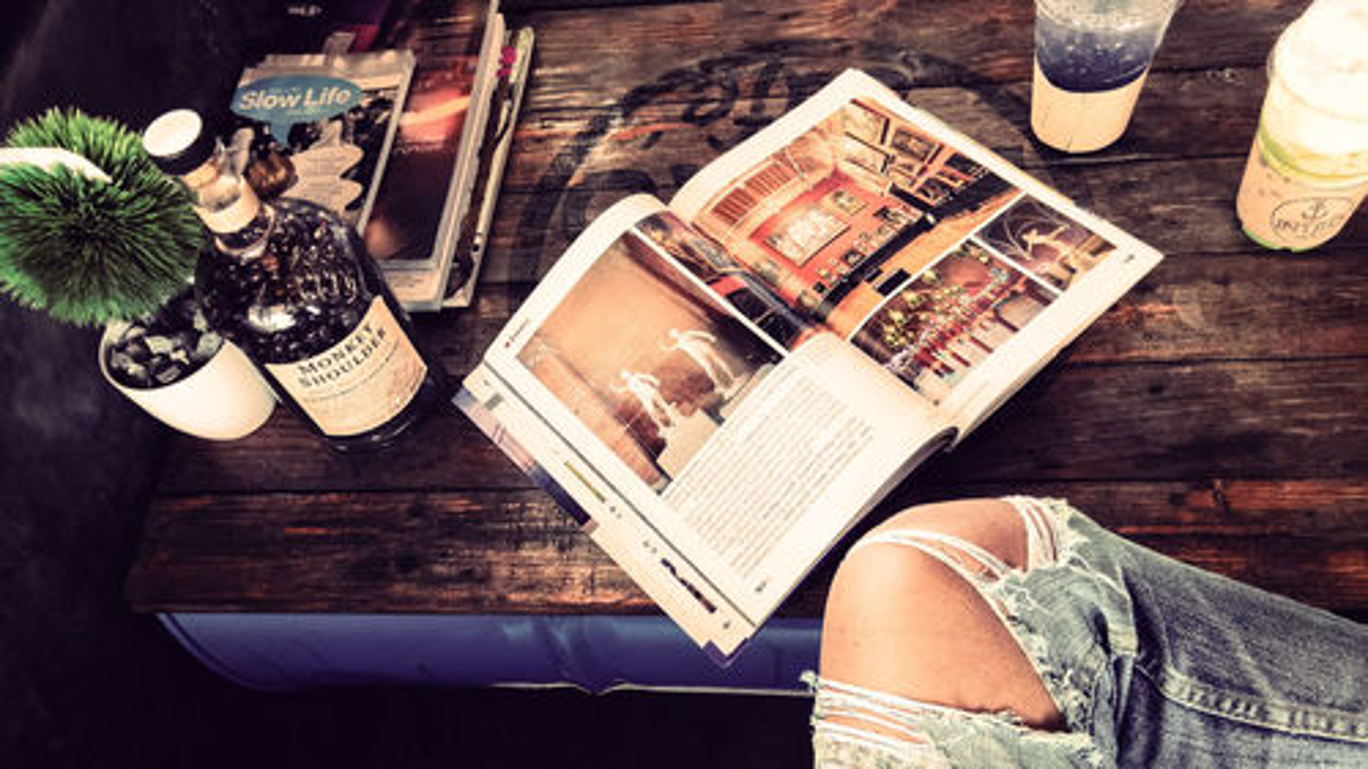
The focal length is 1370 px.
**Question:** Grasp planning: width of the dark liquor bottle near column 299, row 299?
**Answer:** About 91 millimetres across.

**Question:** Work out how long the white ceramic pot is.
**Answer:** About 110 millimetres.

